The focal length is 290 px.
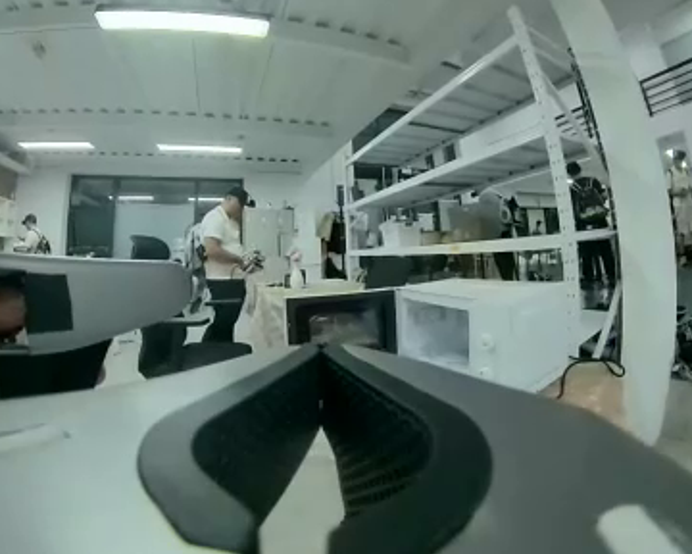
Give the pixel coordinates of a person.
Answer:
(223, 243)

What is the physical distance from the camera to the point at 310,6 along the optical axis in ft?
5.049

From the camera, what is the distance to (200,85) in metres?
2.434

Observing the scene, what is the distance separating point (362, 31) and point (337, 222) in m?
3.542

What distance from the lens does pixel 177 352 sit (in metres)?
1.277

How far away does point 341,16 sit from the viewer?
1.671m

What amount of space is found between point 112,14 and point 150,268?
2140 millimetres

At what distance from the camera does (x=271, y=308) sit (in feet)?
6.310

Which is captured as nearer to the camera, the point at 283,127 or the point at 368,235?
the point at 283,127

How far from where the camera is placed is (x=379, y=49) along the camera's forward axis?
6.539 feet

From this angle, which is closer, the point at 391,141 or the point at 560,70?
the point at 560,70

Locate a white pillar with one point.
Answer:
[635,274]

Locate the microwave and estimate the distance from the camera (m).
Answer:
[483,327], 0.600 m

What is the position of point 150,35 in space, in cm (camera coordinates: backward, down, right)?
(-155.9, -188.9, -164.2)

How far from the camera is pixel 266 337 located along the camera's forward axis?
6.487 ft

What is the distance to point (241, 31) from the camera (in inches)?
54.02

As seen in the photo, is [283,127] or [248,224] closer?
[283,127]

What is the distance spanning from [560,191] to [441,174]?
667 mm

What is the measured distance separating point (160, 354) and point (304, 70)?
2730mm

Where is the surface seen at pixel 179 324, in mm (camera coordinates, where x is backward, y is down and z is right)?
(-1208, 235, -726)
